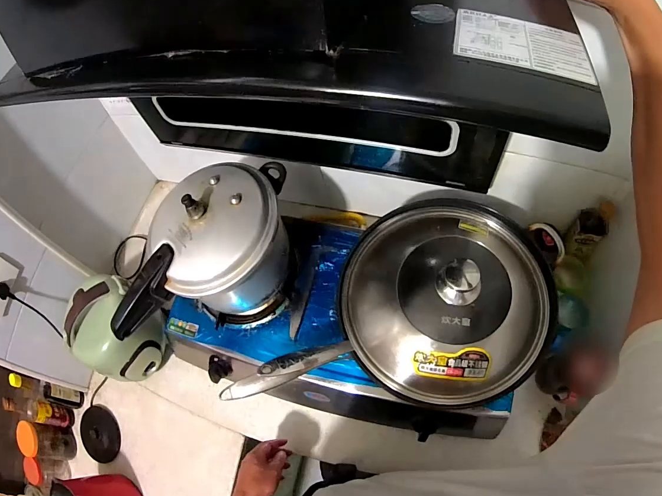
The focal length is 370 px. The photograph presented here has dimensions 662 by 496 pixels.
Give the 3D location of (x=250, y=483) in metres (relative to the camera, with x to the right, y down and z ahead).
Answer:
(-0.140, 0.370, 0.478)

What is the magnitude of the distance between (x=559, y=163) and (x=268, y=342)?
63.4 centimetres

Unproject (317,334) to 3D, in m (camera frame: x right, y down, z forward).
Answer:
(-0.027, 0.162, 0.667)

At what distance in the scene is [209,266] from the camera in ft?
1.699

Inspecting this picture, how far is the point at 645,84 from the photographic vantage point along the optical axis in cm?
18.4

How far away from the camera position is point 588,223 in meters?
0.567

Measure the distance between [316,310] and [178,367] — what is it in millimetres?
385

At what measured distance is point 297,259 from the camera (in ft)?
2.448

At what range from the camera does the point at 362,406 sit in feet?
2.008

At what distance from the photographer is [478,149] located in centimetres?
51.2

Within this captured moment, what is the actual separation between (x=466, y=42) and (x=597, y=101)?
0.083 metres

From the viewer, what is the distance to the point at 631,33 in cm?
17.6

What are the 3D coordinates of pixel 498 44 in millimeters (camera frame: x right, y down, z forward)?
(95, -119, 172)

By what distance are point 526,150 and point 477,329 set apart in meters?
0.317

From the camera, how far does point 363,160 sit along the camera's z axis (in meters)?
0.812

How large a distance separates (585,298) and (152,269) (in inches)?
31.97

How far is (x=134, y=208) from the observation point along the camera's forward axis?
97.2 centimetres

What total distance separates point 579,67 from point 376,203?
0.618 metres
